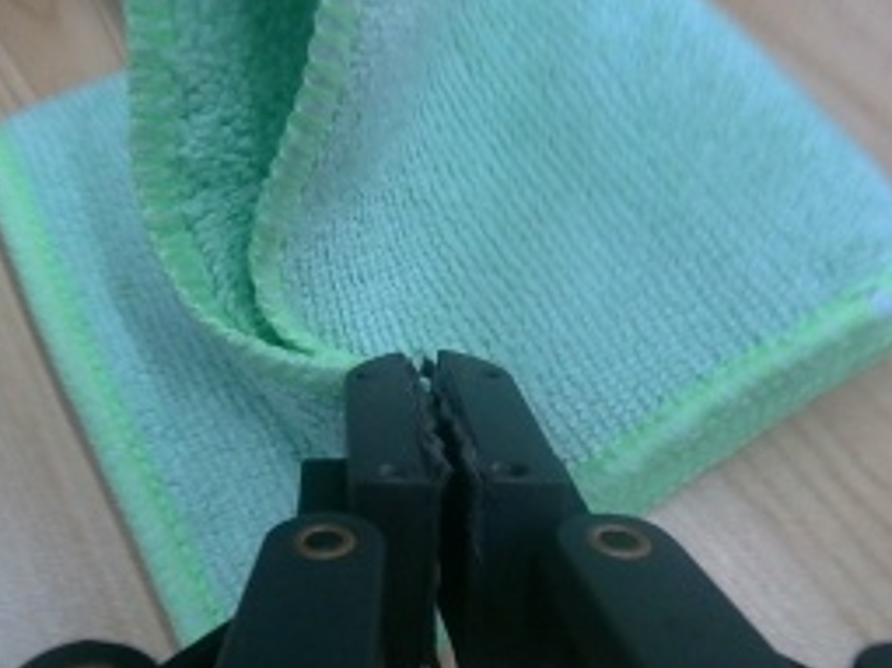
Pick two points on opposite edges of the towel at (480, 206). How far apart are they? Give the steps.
Real span ~ 14.2 cm
Edges: (41, 330), (820, 112)
Apparent span = sqrt((820 - 41)**2 + (330 - 112)**2) = 809 px
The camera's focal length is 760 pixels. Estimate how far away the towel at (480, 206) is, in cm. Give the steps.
Distance = focal length * real span / apparent span = 760 * 14.2 / 809 = 13.3 cm
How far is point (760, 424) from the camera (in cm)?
11.1
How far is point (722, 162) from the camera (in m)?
0.13
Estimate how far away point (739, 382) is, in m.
0.10
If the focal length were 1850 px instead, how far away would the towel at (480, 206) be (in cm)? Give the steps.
Distance = focal length * real span / apparent span = 1850 * 14.2 / 809 = 32.5 cm
